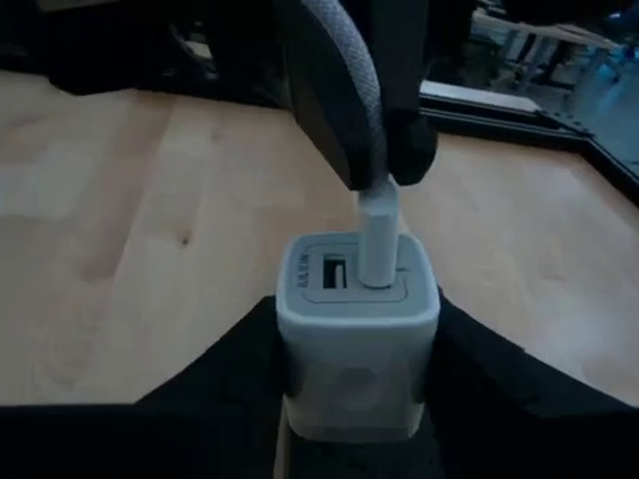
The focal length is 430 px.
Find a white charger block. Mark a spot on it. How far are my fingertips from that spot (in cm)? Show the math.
Where the fingertips would meet: pixel (348, 316), depth ≈ 10.9 cm
White charger block: pixel (356, 327), depth ≈ 8.2 cm
Forward = object depth - fingertip depth = 8.2 - 10.9 = -2.7 cm
Right of the fingertips ≈ -0.1 cm
Down from the fingertips ≈ -0.2 cm
Distance = √(forward² + right² + down²) = √((-2.7)² + (-0.1)² + (-0.2)²) = 2.7 cm
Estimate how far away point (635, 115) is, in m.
3.914
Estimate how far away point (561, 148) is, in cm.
56.2
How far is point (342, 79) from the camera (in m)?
0.083
